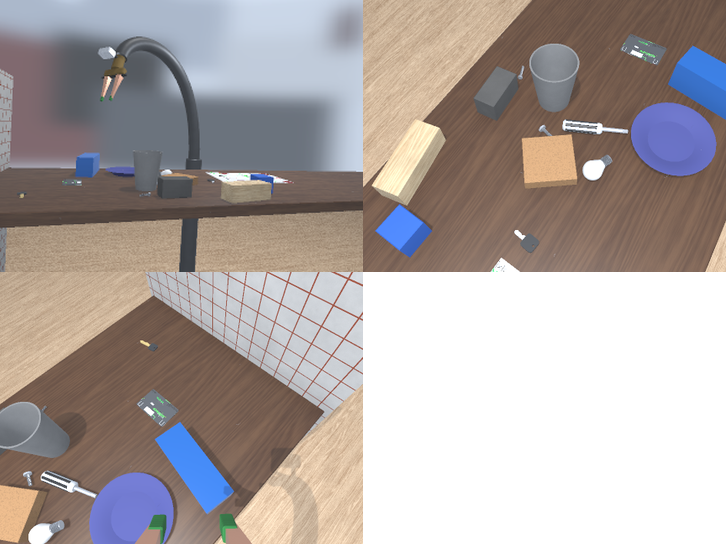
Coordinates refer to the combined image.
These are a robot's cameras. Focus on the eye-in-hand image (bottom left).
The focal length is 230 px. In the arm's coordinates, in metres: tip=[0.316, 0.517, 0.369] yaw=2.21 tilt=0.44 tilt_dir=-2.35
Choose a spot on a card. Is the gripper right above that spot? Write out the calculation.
Card: at (157, 407)
Spot straight below the gripper: (203, 521)
Error right in the image ≈ -0.098 m
Error up in the image ≈ 0.235 m
Image right, in the arm's axes = (cos(yaw), sin(yaw)) = (cos(2.21), sin(2.21)) = (-0.597, 0.803)
Image up, in the arm's axes = (-sin(yaw), cos(yaw)) = (-0.803, -0.597)
Move = error right * image right + error up * image up = -0.098 * (-0.597, 0.803) + 0.235 * (-0.803, -0.597) = (-0.130, -0.219) m
New position = tip + move = (0.316, 0.517) + (-0.130, -0.219) = (0.186, 0.298) m
Length of the move = sqrt((-0.130)^2 + (-0.219)^2) = 0.255 m
Lined up (within 0.02 m)? 0.255 >= 0.02, so no
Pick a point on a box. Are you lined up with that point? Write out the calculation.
Box: at (18, 512)
Spot straight below the gripper: (203, 521)
Error right in the image ≈ -0.334 m
Error up in the image ≈ 0.020 m
Image right, in the arm's axes = (cos(yaw), sin(yaw)) = (cos(2.21), sin(2.21)) = (-0.597, 0.803)
Image up, in the arm's axes = (-sin(yaw), cos(yaw)) = (-0.803, -0.597)
Move = error right * image right + error up * image up = -0.334 * (-0.597, 0.803) + 0.020 * (-0.803, -0.597) = (0.183, -0.280) m
New position = tip + move = (0.316, 0.517) + (0.183, -0.280) = (0.499, 0.237) m
Length of the move = sqrt(0.183^2 + (-0.280)^2) = 0.334 m
Lined up (within 0.02 m)? 0.334 >= 0.02, so no
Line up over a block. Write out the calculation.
Block: at (195, 468)
Spot straight below the gripper: (203, 521)
Error right in the image ≈ -0.011 m
Error up in the image ≈ 0.082 m
Image right, in the arm's axes = (cos(yaw), sin(yaw)) = (cos(2.21), sin(2.21)) = (-0.597, 0.803)
Image up, in the arm's axes = (-sin(yaw), cos(yaw)) = (-0.803, -0.597)
Move = error right * image right + error up * image up = -0.011 * (-0.597, 0.803) + 0.082 * (-0.803, -0.597) = (-0.059, -0.058) m
New position = tip + move = (0.316, 0.517) + (-0.059, -0.058) = (0.257, 0.459) m
Length of the move = sqrt((-0.059)^2 + (-0.058)^2) = 0.083 m
Lined up before moving (within 0.02 m)? 0.083 >= 0.02, so no
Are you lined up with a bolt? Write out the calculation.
Bolt: at (28, 478)
Spot straight below the gripper: (203, 521)
Error right in the image ≈ -0.347 m
Error up in the image ≈ 0.083 m
Image right, in the arm's axes = (cos(yaw), sin(yaw)) = (cos(2.21), sin(2.21)) = (-0.597, 0.803)
Image up, in the arm's axes = (-sin(yaw), cos(yaw)) = (-0.803, -0.597)
Move = error right * image right + error up * image up = -0.347 * (-0.597, 0.803) + 0.083 * (-0.803, -0.597) = (0.141, -0.328) m
New position = tip + move = (0.316, 0.517) + (0.141, -0.328) = (0.457, 0.189) m
Length of the move = sqrt(0.141^2 + (-0.328)^2) = 0.357 m
Lined up (within 0.02 m)? 0.357 >= 0.02, so no
